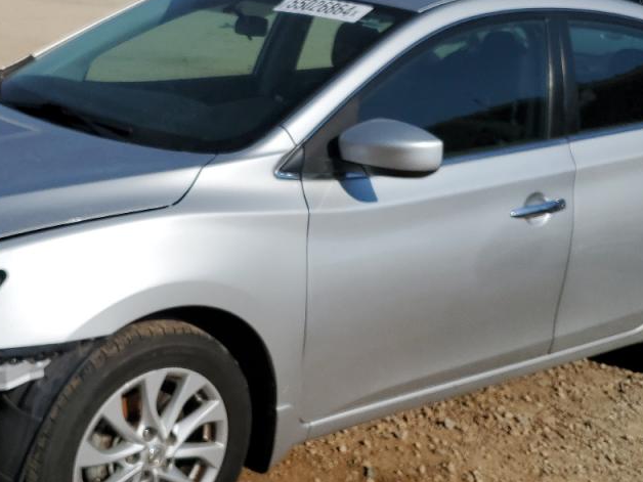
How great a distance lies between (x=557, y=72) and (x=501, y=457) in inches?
59.6

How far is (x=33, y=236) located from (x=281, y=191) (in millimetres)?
838

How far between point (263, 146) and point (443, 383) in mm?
1187

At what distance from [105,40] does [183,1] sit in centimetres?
37

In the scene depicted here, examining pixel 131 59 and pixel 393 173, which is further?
pixel 131 59

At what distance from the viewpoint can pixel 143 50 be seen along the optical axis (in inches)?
185

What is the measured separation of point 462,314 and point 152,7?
1.89 meters

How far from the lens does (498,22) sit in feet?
14.6

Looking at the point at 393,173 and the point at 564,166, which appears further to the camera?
the point at 564,166

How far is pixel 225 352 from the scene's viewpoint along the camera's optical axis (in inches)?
139

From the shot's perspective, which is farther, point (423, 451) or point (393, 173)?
point (423, 451)

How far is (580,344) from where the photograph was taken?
486cm

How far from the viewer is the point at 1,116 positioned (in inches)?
161

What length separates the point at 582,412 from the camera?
5.23 m

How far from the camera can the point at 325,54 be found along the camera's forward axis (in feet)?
13.6

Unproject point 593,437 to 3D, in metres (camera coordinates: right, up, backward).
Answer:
(1.12, -0.81, -4.99)

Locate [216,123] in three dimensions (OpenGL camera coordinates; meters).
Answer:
(-0.35, 0.39, -3.91)

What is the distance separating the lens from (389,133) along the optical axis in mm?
3696

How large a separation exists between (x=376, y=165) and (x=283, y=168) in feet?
0.95

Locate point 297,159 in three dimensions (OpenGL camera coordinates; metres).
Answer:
(-0.08, 0.26, -3.74)

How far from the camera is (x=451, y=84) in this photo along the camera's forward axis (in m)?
4.24
